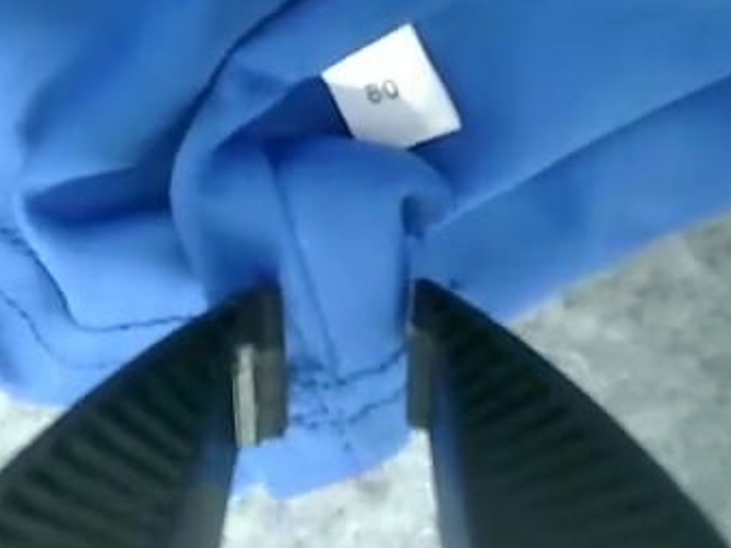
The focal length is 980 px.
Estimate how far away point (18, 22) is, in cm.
12.2
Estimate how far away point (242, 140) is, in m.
0.13
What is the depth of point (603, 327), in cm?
16.0
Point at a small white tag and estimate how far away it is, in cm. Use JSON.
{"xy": [386, 88], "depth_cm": 12.7}
